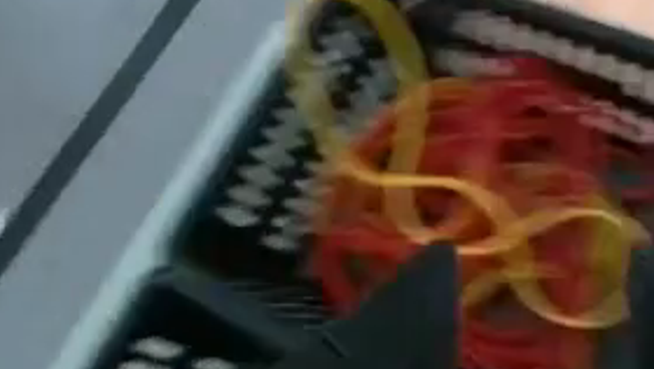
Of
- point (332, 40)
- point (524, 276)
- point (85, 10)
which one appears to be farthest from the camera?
point (85, 10)

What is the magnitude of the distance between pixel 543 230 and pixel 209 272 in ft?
0.33

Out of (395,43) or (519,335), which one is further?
(395,43)

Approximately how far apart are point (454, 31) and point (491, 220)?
0.197ft

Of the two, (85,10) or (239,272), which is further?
(85,10)

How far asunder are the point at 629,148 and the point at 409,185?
7.0 centimetres

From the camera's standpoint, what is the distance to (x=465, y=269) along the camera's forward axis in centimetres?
22.8

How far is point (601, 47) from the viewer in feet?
0.65

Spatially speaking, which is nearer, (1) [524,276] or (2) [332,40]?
(1) [524,276]

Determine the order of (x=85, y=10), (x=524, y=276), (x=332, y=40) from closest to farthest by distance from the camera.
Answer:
(x=524, y=276) < (x=332, y=40) < (x=85, y=10)

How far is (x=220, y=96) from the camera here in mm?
1603

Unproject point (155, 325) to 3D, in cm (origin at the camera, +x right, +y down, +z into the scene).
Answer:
(-4.5, 3.8, 22.3)

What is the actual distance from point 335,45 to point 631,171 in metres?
0.10

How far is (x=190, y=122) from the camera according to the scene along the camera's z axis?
1.60 m

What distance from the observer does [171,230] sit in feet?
0.73

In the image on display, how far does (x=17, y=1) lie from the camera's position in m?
1.94

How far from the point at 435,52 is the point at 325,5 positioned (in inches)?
1.54

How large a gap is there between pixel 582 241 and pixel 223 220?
4.22 inches

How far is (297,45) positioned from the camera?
231 mm

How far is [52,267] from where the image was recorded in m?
1.59

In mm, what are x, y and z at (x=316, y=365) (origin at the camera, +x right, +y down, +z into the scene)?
(-1, 17, 72)

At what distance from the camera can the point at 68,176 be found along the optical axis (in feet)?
5.47

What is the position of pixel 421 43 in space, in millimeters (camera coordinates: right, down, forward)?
(31, -46, 246)
